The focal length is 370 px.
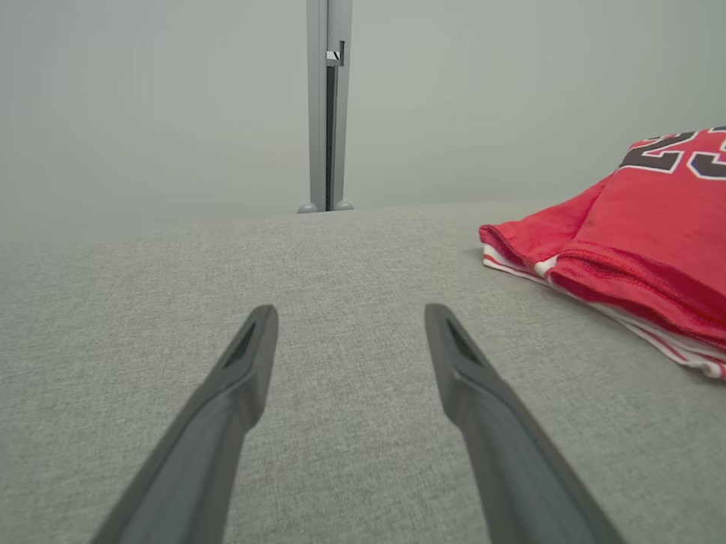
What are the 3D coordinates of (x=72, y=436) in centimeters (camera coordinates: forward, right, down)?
(14.3, -11.9, 6.7)

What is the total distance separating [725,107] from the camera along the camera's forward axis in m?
0.872

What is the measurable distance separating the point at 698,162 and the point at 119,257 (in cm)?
42.7

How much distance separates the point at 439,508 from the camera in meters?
0.130

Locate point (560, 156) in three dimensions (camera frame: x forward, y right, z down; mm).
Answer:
(809, 429, -253)

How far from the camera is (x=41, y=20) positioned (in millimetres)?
451

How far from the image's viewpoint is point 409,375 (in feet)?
0.592

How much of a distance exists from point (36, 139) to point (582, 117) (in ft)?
3.184

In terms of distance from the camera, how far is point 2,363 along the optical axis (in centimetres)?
17.2

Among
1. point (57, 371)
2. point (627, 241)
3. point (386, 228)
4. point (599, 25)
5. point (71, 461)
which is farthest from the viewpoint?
point (599, 25)

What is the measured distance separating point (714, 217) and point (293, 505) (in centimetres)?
29.1

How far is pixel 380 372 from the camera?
7.09 inches

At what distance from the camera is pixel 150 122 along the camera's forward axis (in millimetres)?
551

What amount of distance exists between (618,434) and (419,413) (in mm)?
90

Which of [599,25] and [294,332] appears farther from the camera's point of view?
[599,25]

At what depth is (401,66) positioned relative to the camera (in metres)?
0.623

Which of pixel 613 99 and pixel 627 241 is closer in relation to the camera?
pixel 627 241

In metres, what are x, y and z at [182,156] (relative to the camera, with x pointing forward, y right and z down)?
(0.589, -0.287, -0.185)

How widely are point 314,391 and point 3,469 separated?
4.85 inches

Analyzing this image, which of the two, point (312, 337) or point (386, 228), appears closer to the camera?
point (312, 337)

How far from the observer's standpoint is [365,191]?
0.721 meters

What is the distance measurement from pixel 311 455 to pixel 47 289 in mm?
212

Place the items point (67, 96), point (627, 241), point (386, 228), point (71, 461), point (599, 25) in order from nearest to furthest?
point (71, 461), point (627, 241), point (386, 228), point (67, 96), point (599, 25)
